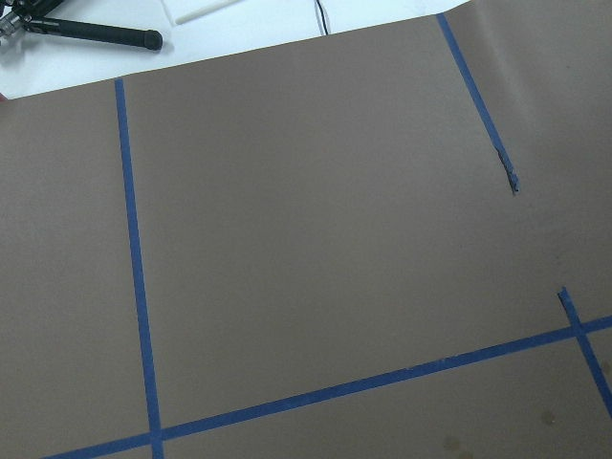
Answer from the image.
Prompt: Guess how far the point at (63, 245) is from the lens. (Unit: millimeters)
Response: around 459 millimeters

Prompt: how much further is the point at (183, 163) than the point at (193, 371) from the cam
(Unit: millimeters)
Response: around 74 millimeters

Prompt: How far off is the point at (467, 257) from whoever took this picture? (Unit: millimeters)
Response: around 446 millimeters

Prompt: Tell me how far into the scene the point at (444, 129) sits, measured from the camera. (Unit: millimeters)
Response: around 496 millimeters

Prompt: What's the distance from my viewpoint to the point at (185, 388)? (Unit: millimeters)
Response: around 410 millimeters

Prompt: What is the distance between the point at (183, 163) and the point at (444, 129), measured point to point? (Unit: millimeters)
Response: around 292 millimeters

Prompt: What depth would a depth sensor at the camera report for the point at (505, 185)? (Unit: millimeters)
Response: around 472 millimeters

